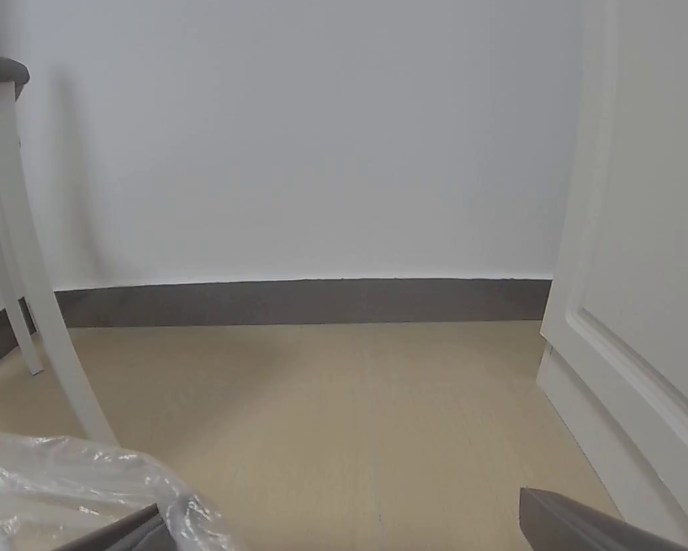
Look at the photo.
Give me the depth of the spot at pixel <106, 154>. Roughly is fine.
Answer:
Around 0.57 m
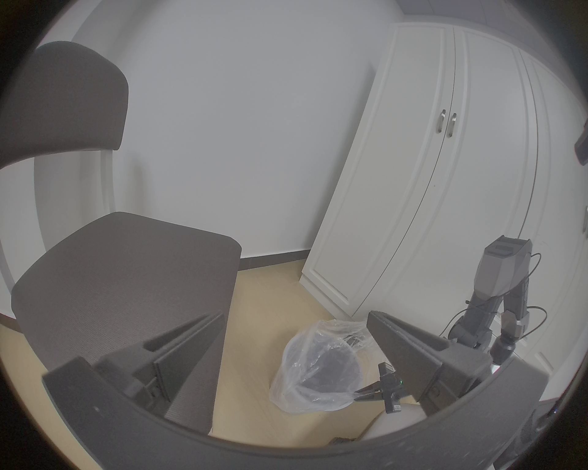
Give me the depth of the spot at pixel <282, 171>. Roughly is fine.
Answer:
Around 0.77 m
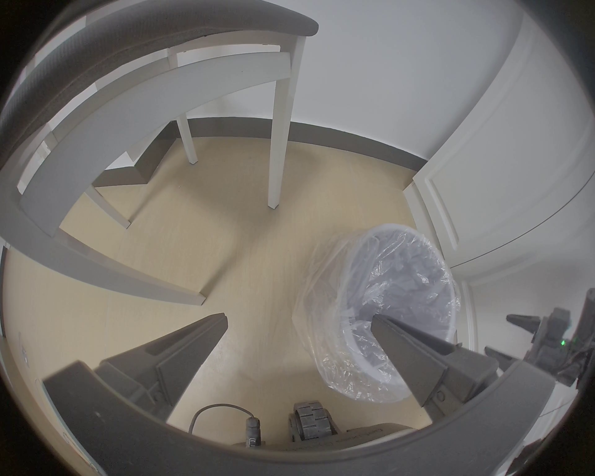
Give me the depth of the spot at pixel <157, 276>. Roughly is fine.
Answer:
Around 0.34 m
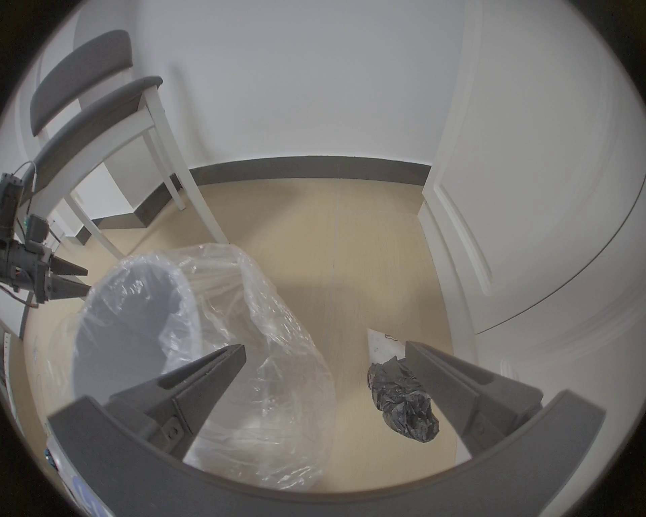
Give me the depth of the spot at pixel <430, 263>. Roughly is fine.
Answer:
Around 0.41 m
